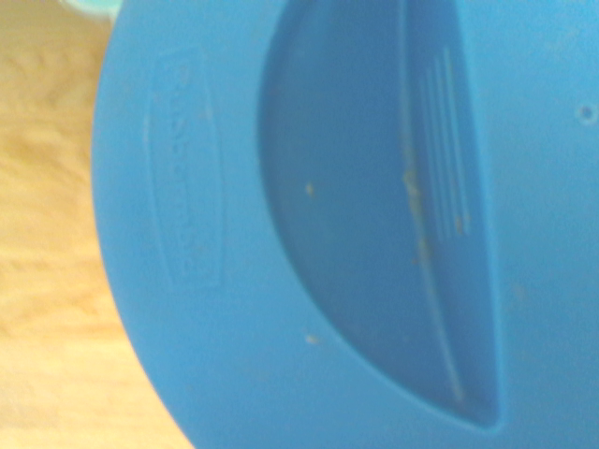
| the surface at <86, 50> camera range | 38.2 centimetres |
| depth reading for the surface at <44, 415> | 33.4 centimetres |
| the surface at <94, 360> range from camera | 34.1 centimetres |
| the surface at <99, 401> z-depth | 33.6 centimetres |
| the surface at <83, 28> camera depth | 38.6 centimetres |
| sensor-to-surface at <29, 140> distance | 36.9 centimetres |
